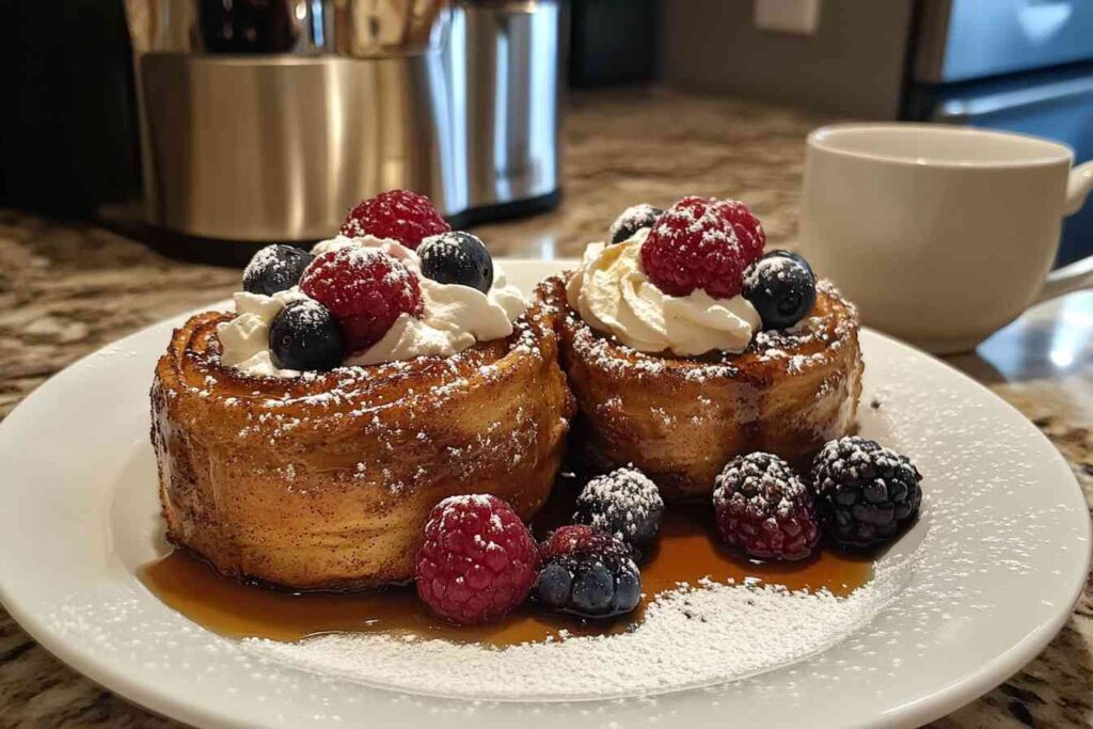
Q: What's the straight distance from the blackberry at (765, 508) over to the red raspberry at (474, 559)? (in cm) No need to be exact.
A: 6cm
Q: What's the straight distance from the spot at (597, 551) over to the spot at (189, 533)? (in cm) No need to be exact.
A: 8cm
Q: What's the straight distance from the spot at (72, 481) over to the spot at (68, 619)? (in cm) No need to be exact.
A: 6cm
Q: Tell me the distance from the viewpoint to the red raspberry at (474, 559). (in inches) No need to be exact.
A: The camera is 11in from the red raspberry at (474, 559).
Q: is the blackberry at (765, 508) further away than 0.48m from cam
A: No
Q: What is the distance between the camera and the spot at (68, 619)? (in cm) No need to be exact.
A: I'd estimate 26cm.
